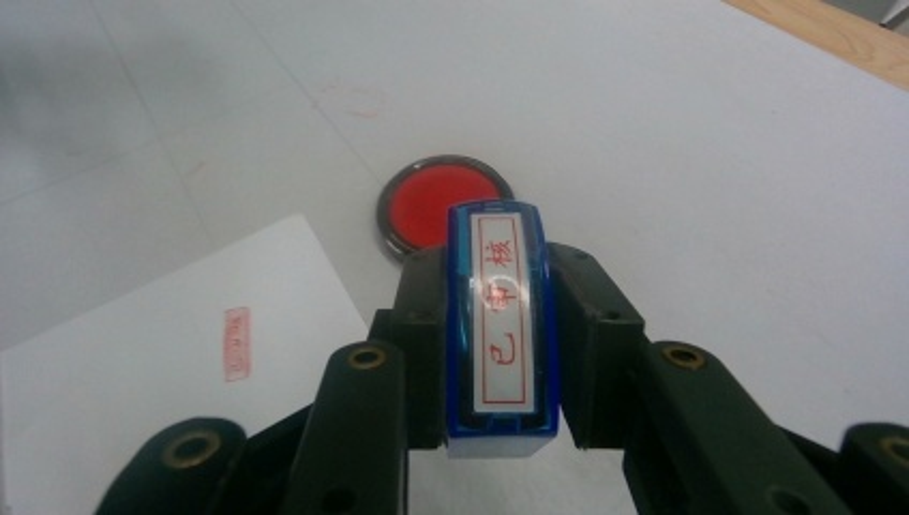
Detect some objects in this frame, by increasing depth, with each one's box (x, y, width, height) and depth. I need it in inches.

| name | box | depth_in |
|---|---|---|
| white paper sheet | [0, 217, 367, 298] | 7.8 |
| red ink pad | [377, 154, 135, 104] | 9.2 |

